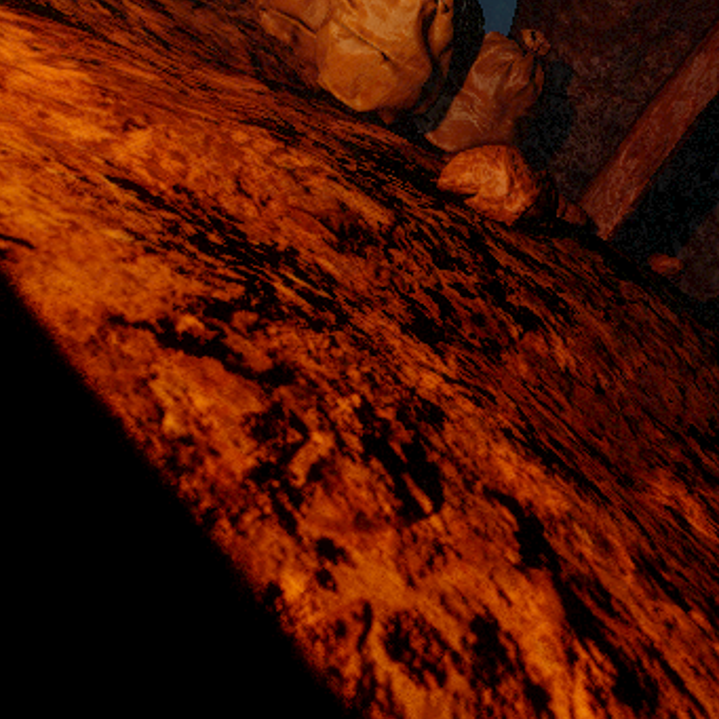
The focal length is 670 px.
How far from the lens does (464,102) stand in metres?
2.93

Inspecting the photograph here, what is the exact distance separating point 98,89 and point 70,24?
1.94 ft

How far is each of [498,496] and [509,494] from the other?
1 centimetres

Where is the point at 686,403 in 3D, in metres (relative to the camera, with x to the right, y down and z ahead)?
(0.80, 0.11, 1.57)

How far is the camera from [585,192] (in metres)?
2.77

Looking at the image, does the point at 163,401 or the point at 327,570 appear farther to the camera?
the point at 163,401

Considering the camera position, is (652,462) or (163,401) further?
(652,462)

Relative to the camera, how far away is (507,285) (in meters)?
1.49

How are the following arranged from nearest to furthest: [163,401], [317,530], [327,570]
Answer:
1. [327,570]
2. [317,530]
3. [163,401]

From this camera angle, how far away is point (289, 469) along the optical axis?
0.53m

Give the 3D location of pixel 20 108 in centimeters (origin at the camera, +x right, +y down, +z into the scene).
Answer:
(-54, -41, 115)

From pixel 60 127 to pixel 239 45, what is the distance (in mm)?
1632

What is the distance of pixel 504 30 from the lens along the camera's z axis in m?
26.9

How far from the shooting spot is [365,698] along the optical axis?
0.37m

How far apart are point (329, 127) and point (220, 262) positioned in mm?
1298

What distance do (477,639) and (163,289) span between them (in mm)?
446

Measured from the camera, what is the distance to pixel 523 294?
150 cm

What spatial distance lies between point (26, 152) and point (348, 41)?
1858 mm

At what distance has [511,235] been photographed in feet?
5.90

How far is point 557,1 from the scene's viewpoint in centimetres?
342

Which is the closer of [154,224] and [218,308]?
[218,308]

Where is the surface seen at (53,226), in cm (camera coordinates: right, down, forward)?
(-31, -14, 72)

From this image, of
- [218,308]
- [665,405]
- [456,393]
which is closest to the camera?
[218,308]
